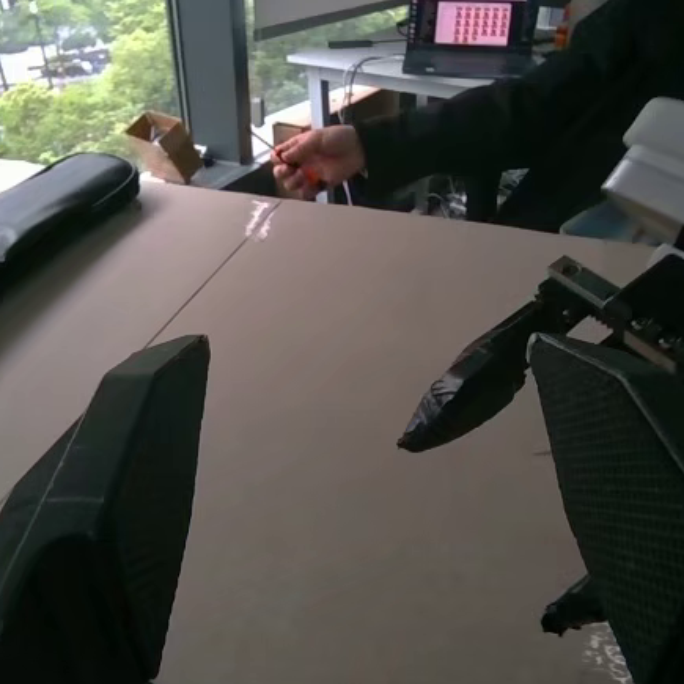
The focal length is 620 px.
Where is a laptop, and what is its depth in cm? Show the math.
Location: (474, 10)
Edges: (411, 14), (535, 23)
Size in the image = √((535 − 411)² + (23 − 14)²) = 124 px
Physical size ≈ 23.1 cm
Distance from the camera = focal length × physical size ÷ size in the image = 620 × 23.1 ÷ 124 = 115.5 cm
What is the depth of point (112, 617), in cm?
6.3
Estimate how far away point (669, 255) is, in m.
0.16
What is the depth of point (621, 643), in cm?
7.3
